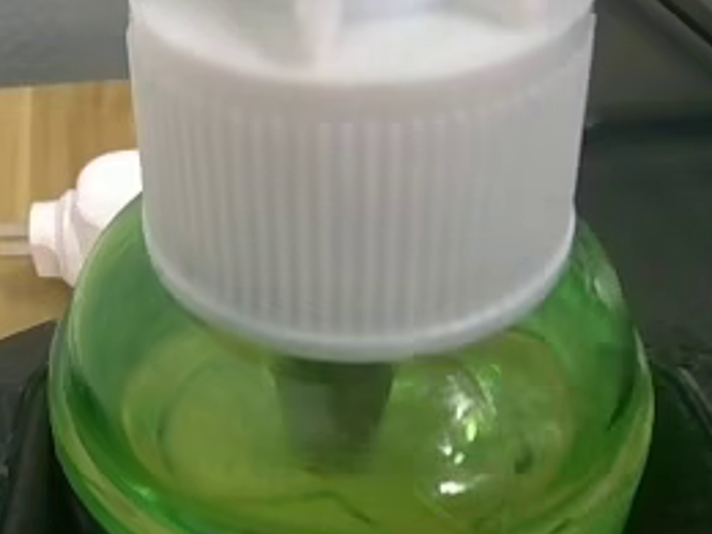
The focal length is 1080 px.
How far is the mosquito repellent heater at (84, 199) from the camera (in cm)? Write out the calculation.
Actual span: about 5.1 cm
Opposite edges: (37, 268), (118, 151)
Apparent span = sqrt((118 - 37)^2 + (268 - 151)^2) = 142 px
Distance from the camera = focal length * actual span / apparent span = 1080 * 5.1 / 142 = 38.8 cm
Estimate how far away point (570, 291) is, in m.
0.067
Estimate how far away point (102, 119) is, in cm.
50.1
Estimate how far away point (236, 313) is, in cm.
6.2
